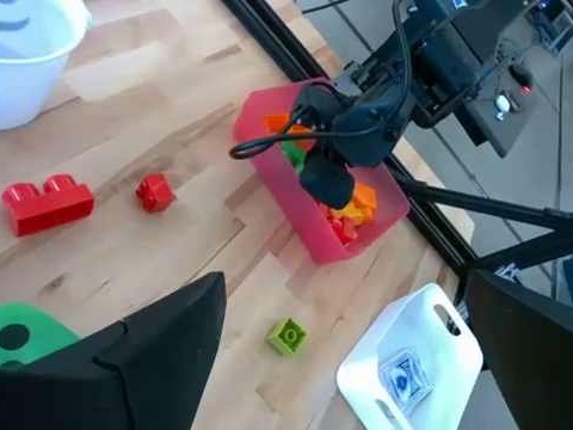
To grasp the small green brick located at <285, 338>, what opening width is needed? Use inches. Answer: It's about 1.5 in across.
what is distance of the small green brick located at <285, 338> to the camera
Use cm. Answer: 43.7 cm.
